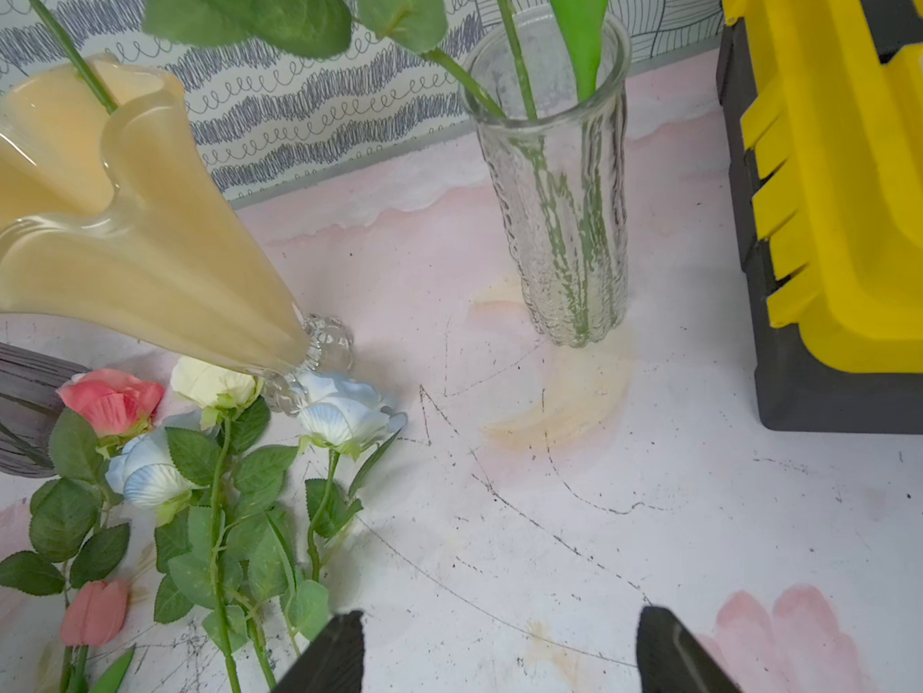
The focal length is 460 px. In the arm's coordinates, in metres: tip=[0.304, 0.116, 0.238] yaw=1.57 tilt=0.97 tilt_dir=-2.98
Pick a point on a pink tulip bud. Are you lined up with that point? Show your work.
Pink tulip bud: at (93, 611)
Spot straight below the gripper: (582, 636)
Gap right in the picture ≈ -0.358 m
Gap up in the picture ≈ 0.013 m
Picture right, in the arm's axes = (cos(yaw), sin(yaw)) = (cos(1.57), sin(1.57)) = (0.001, 1.000)
Picture up, in the arm's axes = (-sin(yaw), cos(yaw)) = (-1.000, 0.001)
Move = gap right × picture right + gap up × picture up = -0.358 × (0.001, 1.000) + 0.013 × (-1.000, 0.001) = (-0.013, -0.358) m
Target = tip + move = (0.304, 0.116) + (-0.013, -0.358) = (0.291, -0.242) m
Distance to move = √((-0.013)² + (-0.358)²) = 0.358 m
Lined up (within 0.02 m)? 0.358 ≥ 0.02, so no
